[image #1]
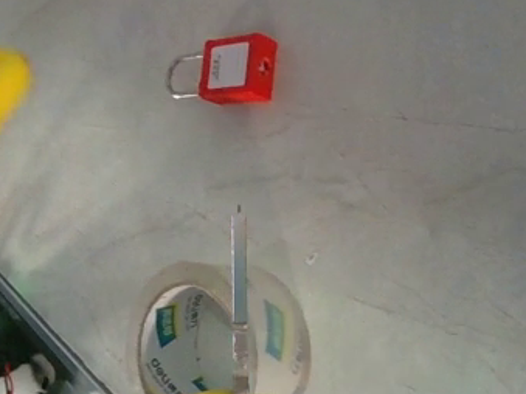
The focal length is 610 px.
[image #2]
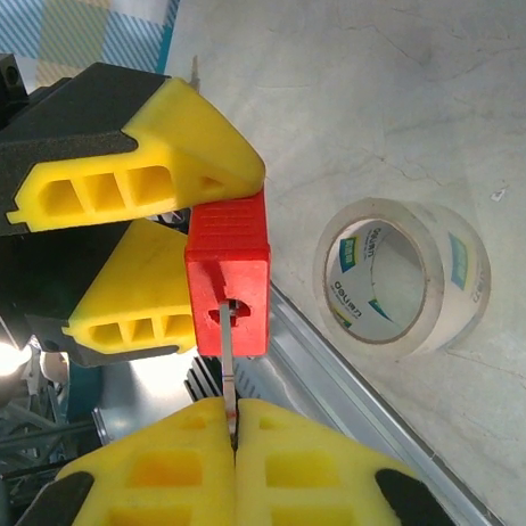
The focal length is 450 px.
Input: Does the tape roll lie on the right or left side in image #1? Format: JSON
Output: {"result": "left"}
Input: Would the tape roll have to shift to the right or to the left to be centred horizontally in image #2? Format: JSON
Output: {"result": "left"}
